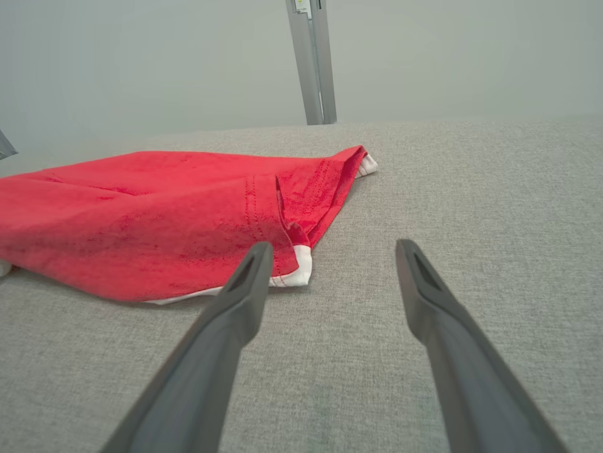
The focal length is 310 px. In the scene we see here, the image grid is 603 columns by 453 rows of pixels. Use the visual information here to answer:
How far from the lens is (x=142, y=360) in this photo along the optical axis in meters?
0.182

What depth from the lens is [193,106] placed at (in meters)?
0.775

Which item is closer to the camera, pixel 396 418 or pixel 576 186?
pixel 396 418

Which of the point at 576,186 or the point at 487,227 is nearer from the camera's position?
the point at 487,227

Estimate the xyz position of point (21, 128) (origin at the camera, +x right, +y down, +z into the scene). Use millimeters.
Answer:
(-838, -293, 948)

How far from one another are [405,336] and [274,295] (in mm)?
81

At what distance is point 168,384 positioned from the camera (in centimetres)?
6.2

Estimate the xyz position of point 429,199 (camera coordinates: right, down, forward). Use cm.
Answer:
(10.2, -2.2, 24.1)

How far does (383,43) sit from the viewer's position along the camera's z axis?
0.600 metres

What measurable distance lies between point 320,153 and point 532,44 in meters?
0.527

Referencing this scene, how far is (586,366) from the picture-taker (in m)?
0.135

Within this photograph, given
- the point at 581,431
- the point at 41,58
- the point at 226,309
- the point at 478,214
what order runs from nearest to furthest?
1. the point at 226,309
2. the point at 581,431
3. the point at 478,214
4. the point at 41,58

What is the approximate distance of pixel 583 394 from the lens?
5.05 inches

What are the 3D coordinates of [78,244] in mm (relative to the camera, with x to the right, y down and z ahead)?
(-144, 12, 207)

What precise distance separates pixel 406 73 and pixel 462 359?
2.242 ft

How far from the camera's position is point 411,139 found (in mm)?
334

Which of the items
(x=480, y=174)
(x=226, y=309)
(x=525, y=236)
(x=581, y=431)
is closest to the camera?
(x=226, y=309)

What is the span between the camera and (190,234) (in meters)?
0.192

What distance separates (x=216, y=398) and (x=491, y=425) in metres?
0.054

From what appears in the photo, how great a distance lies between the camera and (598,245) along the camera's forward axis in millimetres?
183

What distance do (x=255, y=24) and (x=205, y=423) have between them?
725 millimetres

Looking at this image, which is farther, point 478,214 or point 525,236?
point 478,214

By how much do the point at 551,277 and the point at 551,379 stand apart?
0.063 metres
